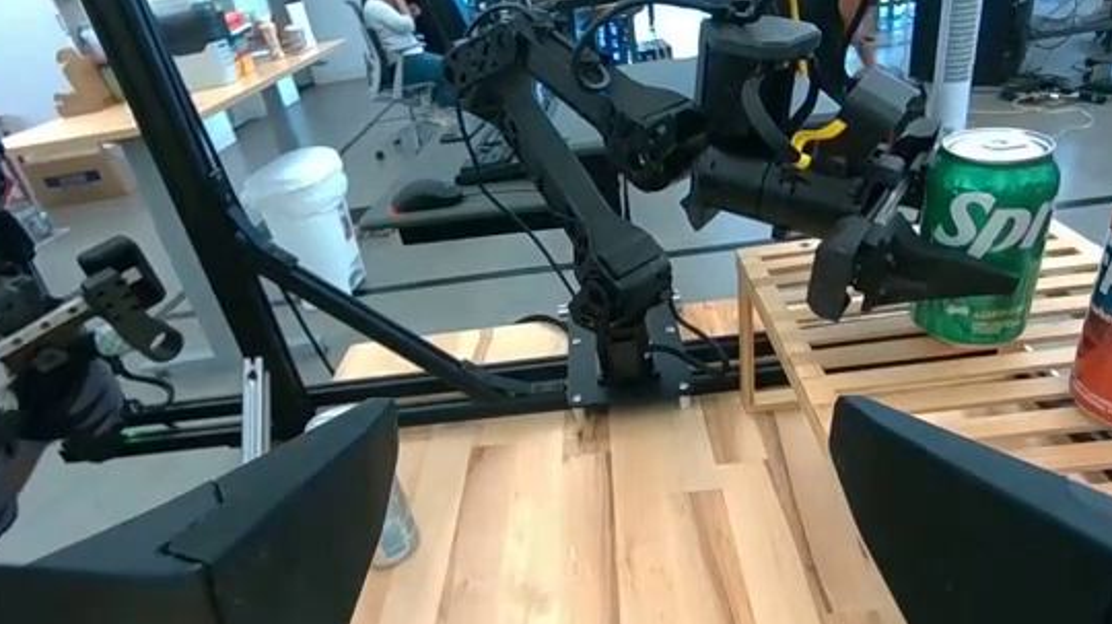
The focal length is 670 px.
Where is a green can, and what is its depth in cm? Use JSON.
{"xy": [991, 186], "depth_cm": 35.1}
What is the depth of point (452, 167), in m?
1.217
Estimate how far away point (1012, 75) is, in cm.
390.1
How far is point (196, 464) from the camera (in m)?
0.721
